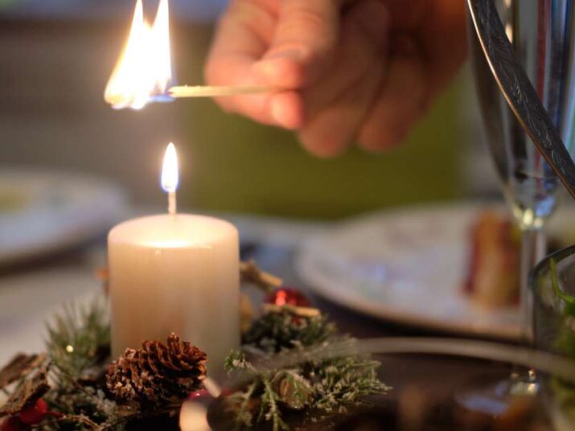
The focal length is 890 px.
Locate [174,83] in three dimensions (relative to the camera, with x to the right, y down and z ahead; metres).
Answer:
(-0.06, -0.07, 0.45)

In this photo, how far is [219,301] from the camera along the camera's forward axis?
40 cm

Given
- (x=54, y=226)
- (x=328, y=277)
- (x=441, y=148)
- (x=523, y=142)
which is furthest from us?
(x=441, y=148)

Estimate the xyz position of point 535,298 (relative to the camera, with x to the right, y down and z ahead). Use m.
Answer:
(0.09, 0.03, 0.31)

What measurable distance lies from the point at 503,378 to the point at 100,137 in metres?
2.79

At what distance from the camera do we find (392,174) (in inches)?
86.7

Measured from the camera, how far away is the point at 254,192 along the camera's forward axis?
92.1 inches

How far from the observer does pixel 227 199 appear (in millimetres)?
2325

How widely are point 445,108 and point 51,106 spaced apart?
155cm

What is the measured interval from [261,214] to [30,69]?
1233 mm

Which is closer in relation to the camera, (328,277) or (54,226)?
(328,277)

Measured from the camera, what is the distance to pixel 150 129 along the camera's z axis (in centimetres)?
296

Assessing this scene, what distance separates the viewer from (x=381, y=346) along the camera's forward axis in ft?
1.25

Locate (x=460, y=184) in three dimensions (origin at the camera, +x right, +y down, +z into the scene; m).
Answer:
(0.43, -0.08, 2.21)

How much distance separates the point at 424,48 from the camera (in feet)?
2.02

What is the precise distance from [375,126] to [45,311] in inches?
10.9

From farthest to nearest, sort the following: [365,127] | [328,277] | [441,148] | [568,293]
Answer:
[441,148]
[328,277]
[365,127]
[568,293]

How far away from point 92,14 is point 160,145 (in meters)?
0.47

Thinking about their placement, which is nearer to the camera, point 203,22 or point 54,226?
point 54,226

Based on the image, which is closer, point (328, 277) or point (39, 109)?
point (328, 277)

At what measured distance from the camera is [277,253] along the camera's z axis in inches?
35.0

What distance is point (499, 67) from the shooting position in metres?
0.38

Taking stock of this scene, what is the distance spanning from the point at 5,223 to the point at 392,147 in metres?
0.58
